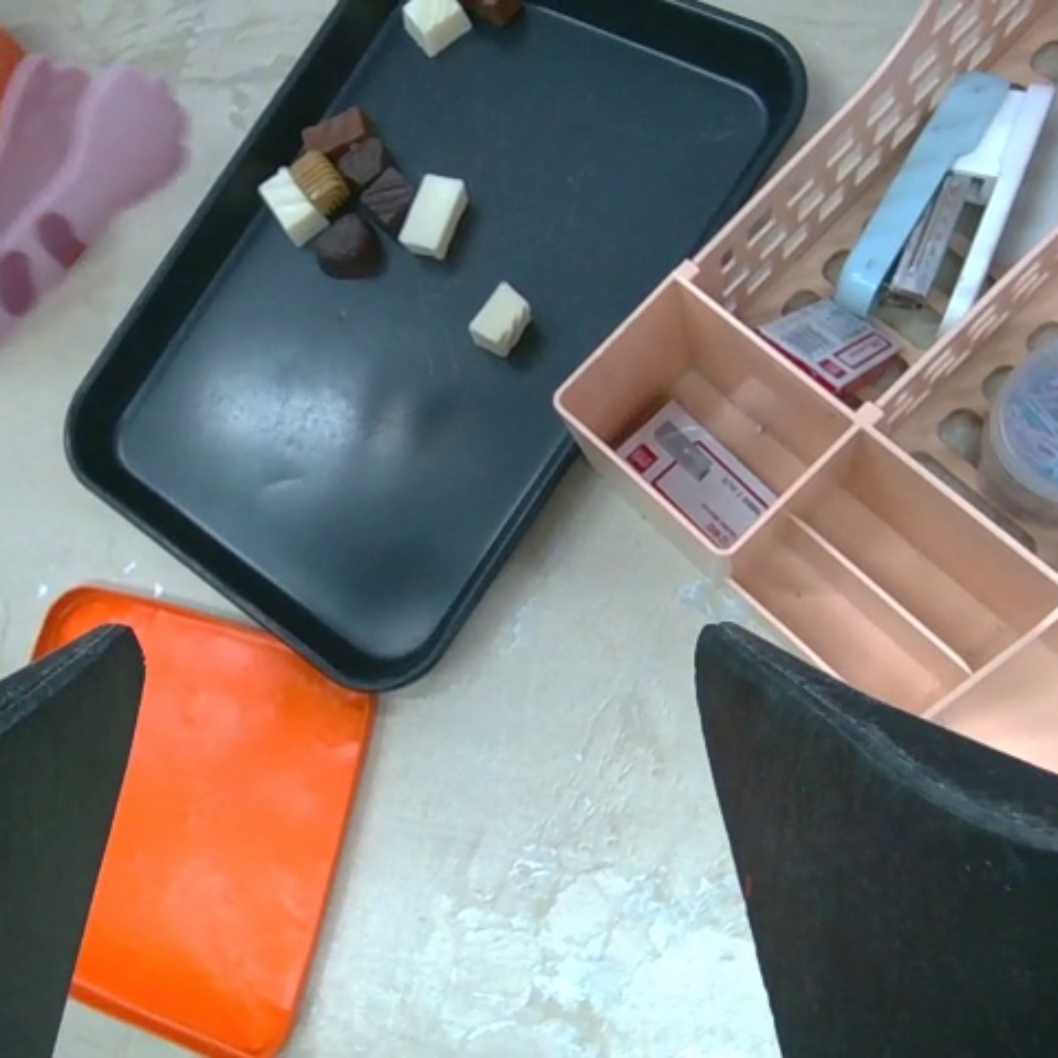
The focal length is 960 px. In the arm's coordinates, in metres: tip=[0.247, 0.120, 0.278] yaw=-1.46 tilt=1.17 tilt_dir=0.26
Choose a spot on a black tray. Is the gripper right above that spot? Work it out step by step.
Black tray: at (300, 430)
Where the gripper would land: (635, 733)
Offset right in the picture ≈ -0.154 m
Offset up in the picture ≈ 0.149 m
Picture right, in the arm's axes = (cos(yaw), sin(yaw)) = (cos(-1.46), sin(-1.46)) = (0.111, -0.994)
Picture up, in the arm's axes = (-sin(yaw), cos(yaw)) = (0.994, 0.111)
Move = offset right * picture right + offset up * picture up = -0.154 * (0.111, -0.994) + 0.149 * (0.994, 0.111) = (0.131, 0.170) m
New position = tip + move = (0.247, 0.120) + (0.131, 0.170) = (0.378, 0.290) m
Length of the move = sqrt(0.131^2 + 0.170^2) = 0.215 m
Lined up (within 0.02 m)? 0.215 >= 0.02, so no
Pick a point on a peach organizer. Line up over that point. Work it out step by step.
Peach organizer: at (884, 560)
Where the gripper would land: (635, 733)
Offset right in the picture ≈ 0.100 m
Offset up in the picture ≈ 0.063 m
Picture right, in the arm's axes = (cos(yaw), sin(yaw)) = (cos(-1.46), sin(-1.46)) = (0.111, -0.994)
Picture up, in the arm's axes = (-sin(yaw), cos(yaw)) = (0.994, 0.111)
Move = offset right * picture right + offset up * picture up = 0.100 * (0.111, -0.994) + 0.063 * (0.994, 0.111) = (0.074, -0.092) m
New position = tip + move = (0.247, 0.120) + (0.074, -0.092) = (0.321, 0.028) m
Length of the move = sqrt(0.074^2 + (-0.092)^2) = 0.118 m
Lined up before moving (within 0.02 m)? 0.118 >= 0.02, so no
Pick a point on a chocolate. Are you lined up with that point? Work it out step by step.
Chocolate: at (347, 247)
Where the gripper would land: (635, 733)
Offset right in the picture ≈ -0.123 m
Offset up in the picture ≈ 0.232 m
Picture right, in the arm's axes = (cos(yaw), sin(yaw)) = (cos(-1.46), sin(-1.46)) = (0.111, -0.994)
Picture up, in the arm's axes = (-sin(yaw), cos(yaw)) = (0.994, 0.111)
Move = offset right * picture right + offset up * picture up = -0.123 * (0.111, -0.994) + 0.232 * (0.994, 0.111) = (0.217, 0.148) m
New position = tip + move = (0.247, 0.120) + (0.217, 0.148) = (0.464, 0.268) m
Length of the move = sqrt(0.217^2 + 0.148^2) = 0.263 m
Lined up (within 0.02 m)? 0.263 >= 0.02, so no
